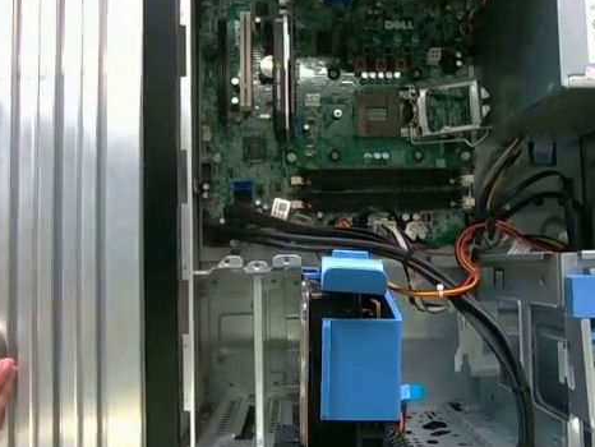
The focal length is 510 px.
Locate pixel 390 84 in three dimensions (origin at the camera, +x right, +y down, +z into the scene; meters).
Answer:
(0.084, -0.125, 0.459)

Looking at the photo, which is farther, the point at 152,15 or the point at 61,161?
the point at 61,161

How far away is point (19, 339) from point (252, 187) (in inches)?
9.87

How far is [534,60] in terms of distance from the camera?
0.353 metres

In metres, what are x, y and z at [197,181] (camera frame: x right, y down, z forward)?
(-0.085, -0.035, 0.436)

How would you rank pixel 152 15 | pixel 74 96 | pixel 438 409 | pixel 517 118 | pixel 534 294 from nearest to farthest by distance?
pixel 152 15 < pixel 534 294 < pixel 517 118 < pixel 438 409 < pixel 74 96

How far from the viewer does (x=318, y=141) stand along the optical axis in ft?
1.491

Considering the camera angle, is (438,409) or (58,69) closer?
(438,409)

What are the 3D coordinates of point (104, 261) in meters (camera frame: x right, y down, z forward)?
(-0.175, 0.034, 0.461)

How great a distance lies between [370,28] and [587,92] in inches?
8.11

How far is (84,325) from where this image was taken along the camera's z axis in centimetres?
45.6

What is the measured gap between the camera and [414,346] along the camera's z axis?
457 mm

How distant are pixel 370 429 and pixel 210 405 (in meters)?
0.340

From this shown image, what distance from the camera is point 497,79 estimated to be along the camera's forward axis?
41.6 cm

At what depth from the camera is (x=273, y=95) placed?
0.390m

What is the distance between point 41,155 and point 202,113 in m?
0.155

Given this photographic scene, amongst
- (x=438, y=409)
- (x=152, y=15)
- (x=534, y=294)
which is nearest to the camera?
(x=152, y=15)

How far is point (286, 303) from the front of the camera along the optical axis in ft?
1.489

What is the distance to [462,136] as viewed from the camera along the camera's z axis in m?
0.452

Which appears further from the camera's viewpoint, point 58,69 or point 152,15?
point 58,69

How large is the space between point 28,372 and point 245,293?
0.681 feet

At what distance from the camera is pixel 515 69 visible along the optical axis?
0.384 metres

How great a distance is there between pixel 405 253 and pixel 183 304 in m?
0.176
